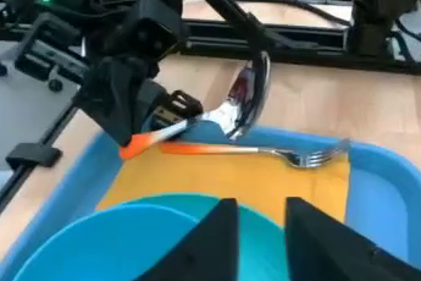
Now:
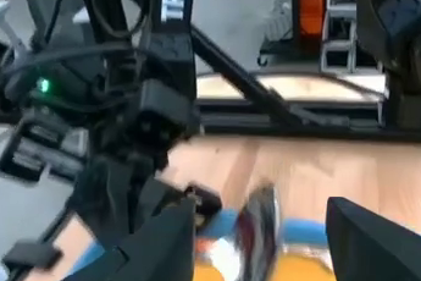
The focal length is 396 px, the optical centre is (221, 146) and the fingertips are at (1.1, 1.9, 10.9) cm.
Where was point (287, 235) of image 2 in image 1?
[256, 140]
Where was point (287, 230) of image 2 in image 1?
[257, 135]
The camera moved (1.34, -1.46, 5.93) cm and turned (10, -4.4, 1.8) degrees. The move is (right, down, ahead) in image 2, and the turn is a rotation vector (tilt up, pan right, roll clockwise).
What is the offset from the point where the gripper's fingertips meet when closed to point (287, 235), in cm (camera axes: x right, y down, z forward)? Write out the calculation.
Match in image 1: (256, 140)
Lens distortion: small
Without the rotation = (256, 140) rotated by (-10, 4.4, -1.8) degrees = (289, 208)
Parallax in y = 208 - 235 = -27 px
Pixels from centre = 208 - 146 = 62 px
Depth = (focal length * move down - pixels from centre * move ahead) / parallax = (396 * (-1.46) - 62 * 5.93) / (-27) = (-578.16 - 367.66) / (-27) = -945.82 / (-27) = 35.0 cm
Right of the camera = (x - centre x) * depth / focal length = (287 - 221) * 35.0 / 396 = 5.8 cm
Down from the camera = (y - centre y) * depth / focal length = (235 - 146) * 35.0 / 396 = 7.9 cm
Offset = (right, down, depth) - fingertips = (5.8, 7.9, 35.0) - (1.1, 1.9, 10.9) = (4.7, 6.0, 24.1) cm
Is that point where the fingertips would close? no
